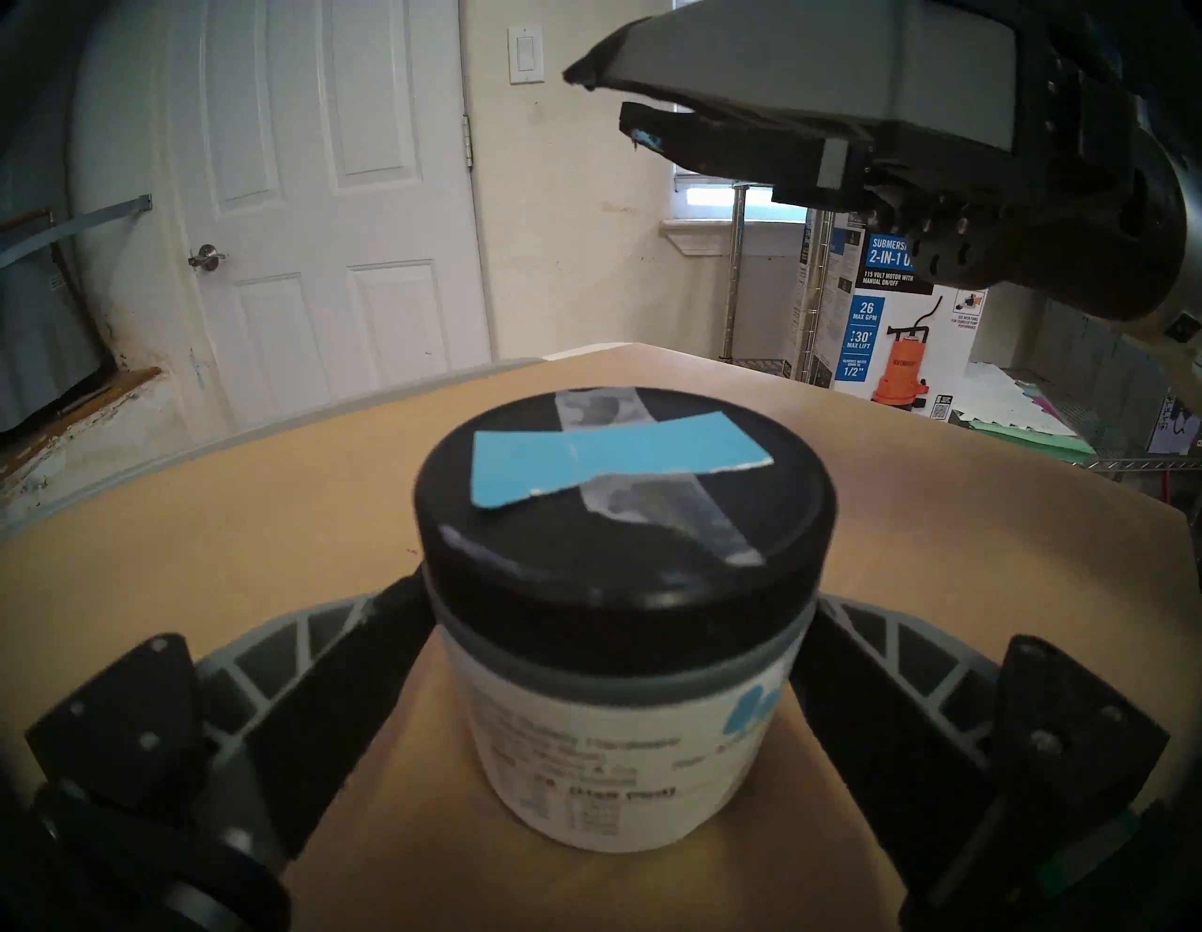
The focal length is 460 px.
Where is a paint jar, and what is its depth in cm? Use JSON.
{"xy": [623, 619], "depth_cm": 5.1}
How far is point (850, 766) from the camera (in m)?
0.071
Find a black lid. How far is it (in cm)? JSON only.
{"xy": [578, 590], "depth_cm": 5.1}
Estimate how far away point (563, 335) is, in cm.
106.1
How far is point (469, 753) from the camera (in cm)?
10.8
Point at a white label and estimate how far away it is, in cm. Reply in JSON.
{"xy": [603, 778], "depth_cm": 6.6}
